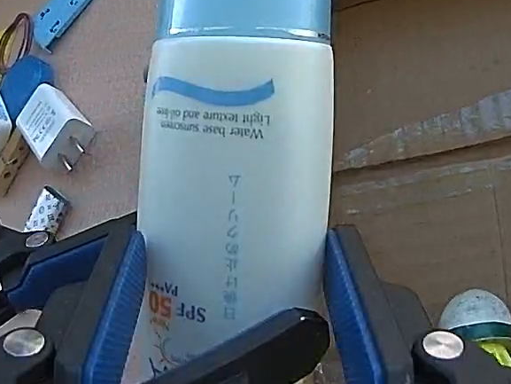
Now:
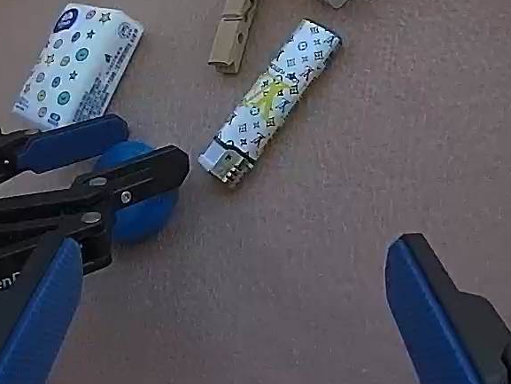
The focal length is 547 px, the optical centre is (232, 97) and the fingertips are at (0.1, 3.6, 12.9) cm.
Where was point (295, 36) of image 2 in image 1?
[38, 202]
